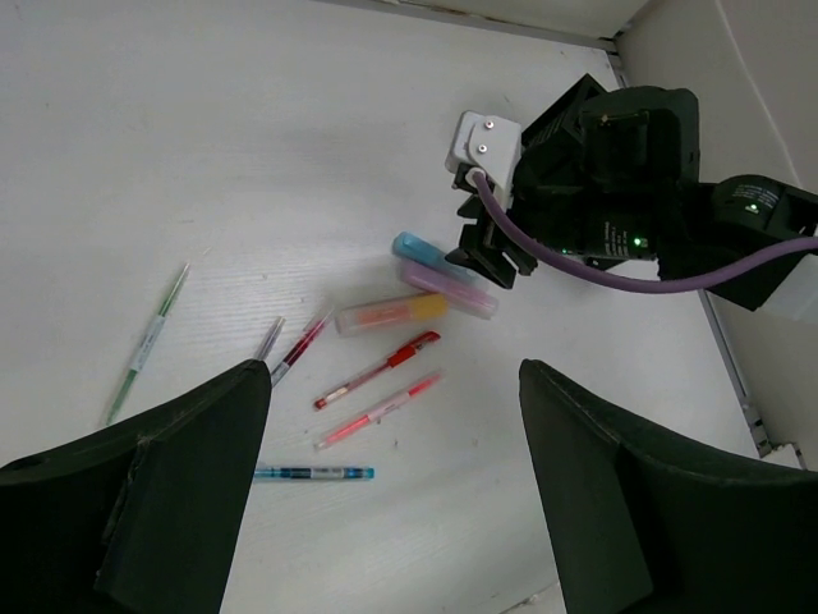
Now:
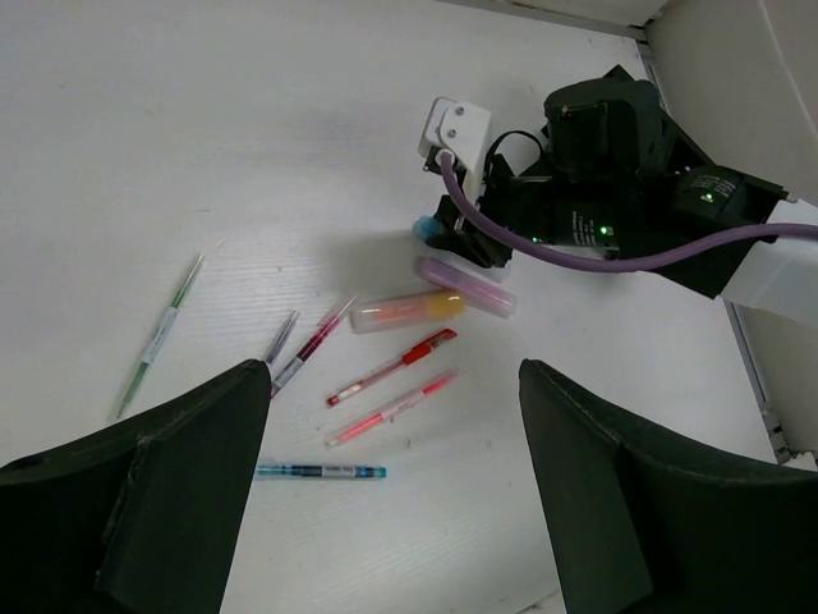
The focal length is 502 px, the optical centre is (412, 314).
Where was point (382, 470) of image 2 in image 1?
[371, 470]
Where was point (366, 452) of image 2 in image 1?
[354, 453]
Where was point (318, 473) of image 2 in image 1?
[307, 475]
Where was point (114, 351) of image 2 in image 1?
[102, 359]
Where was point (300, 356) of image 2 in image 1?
[287, 360]
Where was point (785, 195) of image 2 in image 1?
moved
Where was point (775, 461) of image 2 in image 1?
[758, 454]
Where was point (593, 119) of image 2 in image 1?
moved
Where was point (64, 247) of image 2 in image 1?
[52, 259]
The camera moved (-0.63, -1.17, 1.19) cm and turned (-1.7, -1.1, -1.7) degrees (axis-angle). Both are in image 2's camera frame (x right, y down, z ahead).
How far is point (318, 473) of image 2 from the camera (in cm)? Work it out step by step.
Same point in image 1: (307, 475)
Lens distortion: small
Corrected for the turn = (307, 475) rotated by (1.7, 1.1, 1.7) degrees = (313, 455)
Disparity in y = 455 − 473 = -18 px
Pixels from centre = 455 − 314 = 141 px
Depth = (focal length × move down − pixels from centre × move ahead) ÷ disparity = (502 × (-1.17) − 141 × 1.19) ÷ (-18) = (-587.34 − 167.79) ÷ (-18) = -755.13 ÷ (-18) = 42.0 cm
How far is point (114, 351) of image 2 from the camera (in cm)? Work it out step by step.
Same point in image 1: (102, 359)
Lens distortion: small
Corrected for the turn = (102, 359) rotated by (1.7, 1.1, 1.7) degrees = (115, 335)
Disparity in y = 335 − 351 = -16 px
Pixels from centre = 335 − 314 = 21 px
Depth = (focal length × move down − pixels from centre × move ahead) ÷ disparity = (502 × (-1.17) − 21 × 1.19) ÷ (-16) = (-587.34 − 24.99) ÷ (-16) = -612.33 ÷ (-16) = 38.3 cm
